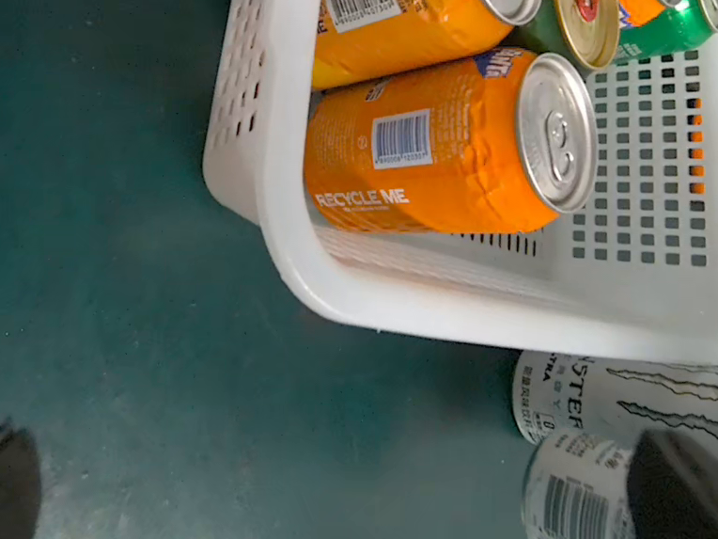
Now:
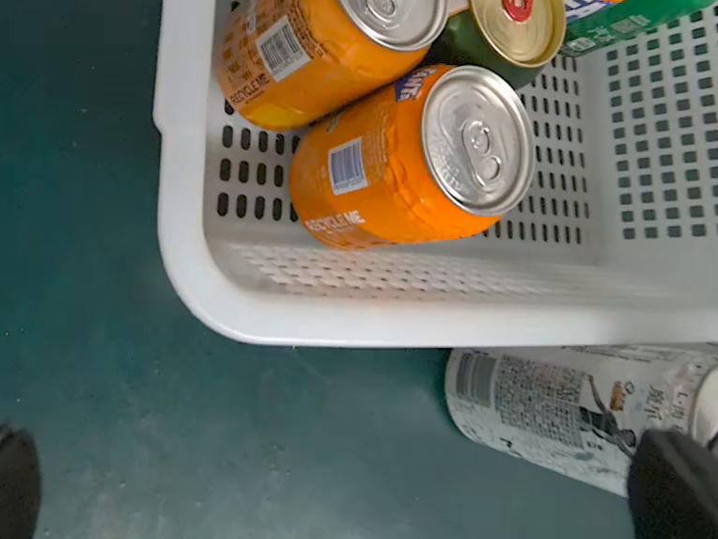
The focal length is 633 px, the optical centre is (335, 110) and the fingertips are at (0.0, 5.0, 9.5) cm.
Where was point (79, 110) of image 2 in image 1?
[81, 21]
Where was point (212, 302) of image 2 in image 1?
[307, 267]
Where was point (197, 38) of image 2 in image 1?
out of view
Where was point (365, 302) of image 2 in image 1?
[429, 289]
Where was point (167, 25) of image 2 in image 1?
out of view
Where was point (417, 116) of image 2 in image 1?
[512, 95]
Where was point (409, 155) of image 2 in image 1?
[499, 135]
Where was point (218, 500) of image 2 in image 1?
[186, 498]
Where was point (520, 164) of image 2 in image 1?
[582, 165]
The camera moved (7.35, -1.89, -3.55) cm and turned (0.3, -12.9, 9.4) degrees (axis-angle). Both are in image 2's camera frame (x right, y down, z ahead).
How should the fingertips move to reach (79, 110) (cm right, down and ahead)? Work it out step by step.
Match in image 1: (81, 21)
Lens distortion: small
Without the rotation = (81, 21) rotated by (-0.3, 12.9, -9.4) degrees = (225, 59)
Disparity in x = 225 - 79 = 146 px
Pixels from centre = 225 - 335 = -110 px
Depth = (focal length * move right - pixels from centre * move ahead) / disparity = (633 * 7.35 - (-110) * (-3.55)) / 146 = (4652.55 - 390.5) / 146 = 4262.05 / 146 = 29.2 cm
Right of the camera = (x - centre x) * depth / focal length = (79 - 335) * 29.2 / 633 = -11.8 cm
Down from the camera = (y - centre y) * depth / focal length = (110 - 110) * 29.2 / 633 = 0.0 cm
Offset = (right, down, depth) - fingertips = (-11.8, 0.0, 29.2) - (0.0, 5.0, 9.5) = (-11.8, -5.0, 19.7) cm
Between the fingers? no
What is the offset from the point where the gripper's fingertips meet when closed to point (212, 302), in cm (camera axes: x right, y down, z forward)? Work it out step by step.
Match in image 1: (307, 267)
Lens distortion: small
Without the rotation = (307, 267) rotated by (-0.3, 12.9, -9.4) degrees = (477, 264)
Disparity in x = 477 - 212 = 265 px
Pixels from centre = 477 - 335 = 142 px
Depth = (focal length * move right - pixels from centre * move ahead) / disparity = (633 * 7.35 - 142 * (-3.55)) / 265 = (4652.55 - (-504.1)) / 265 = 5156.65 / 265 = 19.5 cm
Right of the camera ≈ -3.7 cm
Down from the camera ≈ 5.5 cm
Offset = (right, down, depth) - fingertips = (-3.7, 5.5, 19.5) - (0.0, 5.0, 9.5) = (-3.7, 0.5, 10.0) cm
Between the fingers? no
